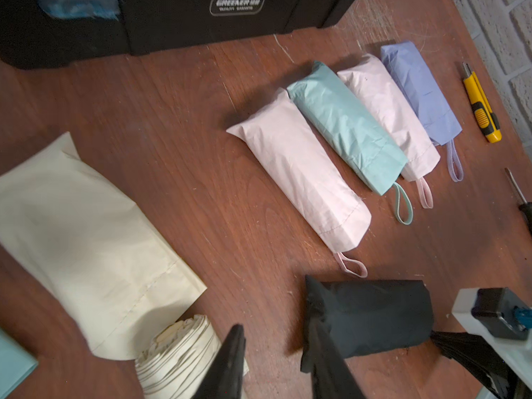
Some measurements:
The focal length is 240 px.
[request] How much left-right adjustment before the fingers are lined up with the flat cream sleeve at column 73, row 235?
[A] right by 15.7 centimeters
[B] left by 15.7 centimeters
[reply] [B] left by 15.7 centimeters
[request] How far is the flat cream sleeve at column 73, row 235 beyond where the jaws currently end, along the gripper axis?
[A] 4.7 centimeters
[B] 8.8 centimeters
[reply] [B] 8.8 centimeters
